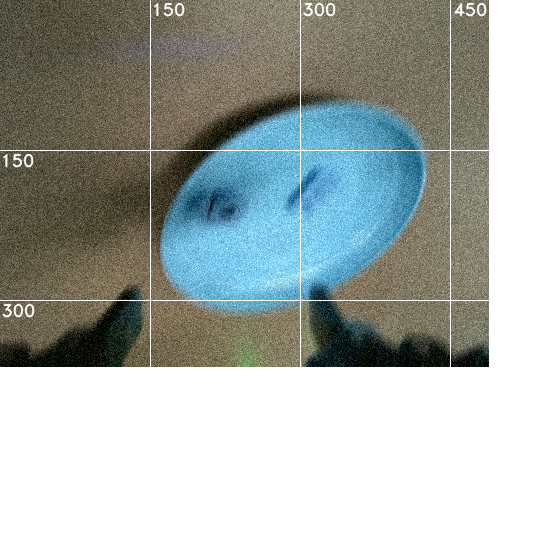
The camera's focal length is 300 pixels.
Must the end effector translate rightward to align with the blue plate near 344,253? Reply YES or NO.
YES
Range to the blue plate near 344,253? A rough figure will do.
approximately 265mm
